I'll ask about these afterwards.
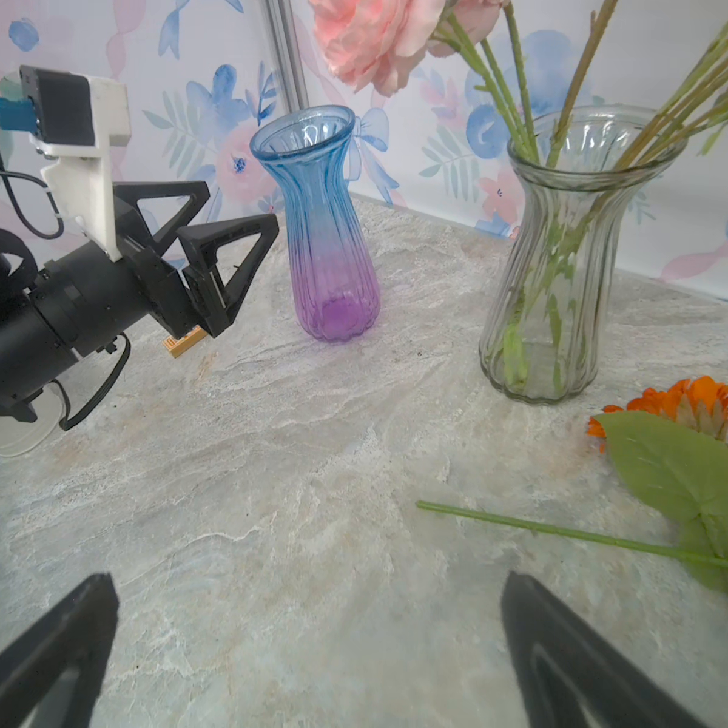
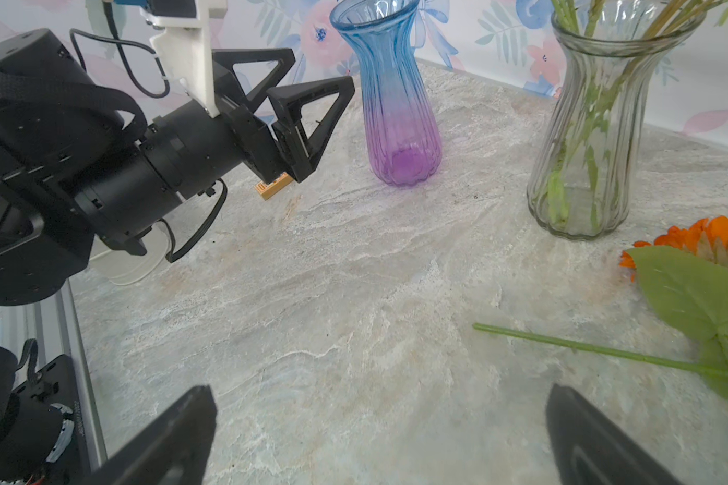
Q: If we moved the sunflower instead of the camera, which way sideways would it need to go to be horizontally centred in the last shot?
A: Left.
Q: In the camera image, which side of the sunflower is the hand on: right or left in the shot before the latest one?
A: Left.
